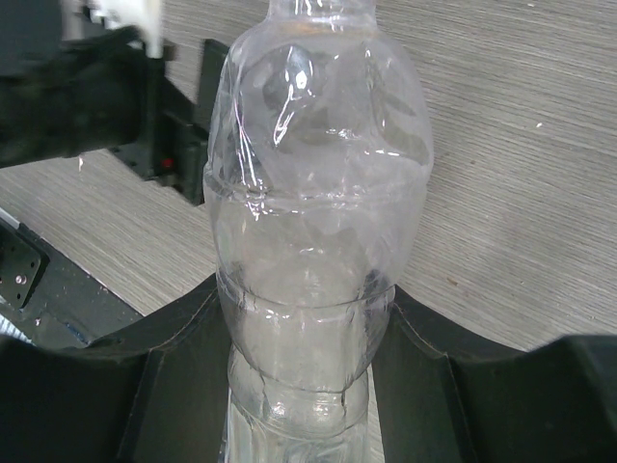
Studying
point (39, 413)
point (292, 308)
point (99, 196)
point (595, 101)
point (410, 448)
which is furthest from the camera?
point (99, 196)

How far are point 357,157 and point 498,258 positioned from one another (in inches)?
7.25

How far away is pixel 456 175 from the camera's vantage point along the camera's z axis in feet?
0.909

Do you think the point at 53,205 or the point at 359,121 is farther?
the point at 53,205

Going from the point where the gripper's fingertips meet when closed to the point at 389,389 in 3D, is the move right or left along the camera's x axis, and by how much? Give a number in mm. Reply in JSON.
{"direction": "right", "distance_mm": 25}

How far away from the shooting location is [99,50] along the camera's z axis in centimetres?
19.6

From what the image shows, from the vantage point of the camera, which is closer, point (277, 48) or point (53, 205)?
point (277, 48)

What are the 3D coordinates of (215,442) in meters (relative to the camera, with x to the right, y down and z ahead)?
(-0.028, 0.062, 0.111)

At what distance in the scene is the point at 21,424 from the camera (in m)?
0.042

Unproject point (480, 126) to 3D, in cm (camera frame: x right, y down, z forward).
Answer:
(12.5, -7.6, 27.4)

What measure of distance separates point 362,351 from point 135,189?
335 mm

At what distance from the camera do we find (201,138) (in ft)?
0.714

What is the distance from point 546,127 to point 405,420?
0.250 m

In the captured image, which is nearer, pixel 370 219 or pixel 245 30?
pixel 370 219

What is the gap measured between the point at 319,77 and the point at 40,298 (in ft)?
1.441

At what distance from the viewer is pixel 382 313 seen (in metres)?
0.113

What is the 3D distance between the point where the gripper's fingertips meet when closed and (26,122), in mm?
147

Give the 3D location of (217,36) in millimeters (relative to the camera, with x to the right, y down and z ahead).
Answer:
(-91, -192, 368)

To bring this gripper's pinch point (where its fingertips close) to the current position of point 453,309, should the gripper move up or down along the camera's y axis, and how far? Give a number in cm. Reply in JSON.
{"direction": "down", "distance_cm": 3.8}

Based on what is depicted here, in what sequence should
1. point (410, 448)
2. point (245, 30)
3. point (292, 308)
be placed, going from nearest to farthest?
point (410, 448)
point (292, 308)
point (245, 30)

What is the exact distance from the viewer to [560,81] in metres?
0.259

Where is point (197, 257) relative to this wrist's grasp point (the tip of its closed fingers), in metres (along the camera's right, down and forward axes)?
(-0.102, 0.006, 0.201)

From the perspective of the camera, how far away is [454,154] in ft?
0.916

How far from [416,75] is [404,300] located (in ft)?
0.780

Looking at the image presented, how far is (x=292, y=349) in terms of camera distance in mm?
121

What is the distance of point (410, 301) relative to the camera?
0.107 m

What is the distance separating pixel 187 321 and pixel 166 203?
304 millimetres
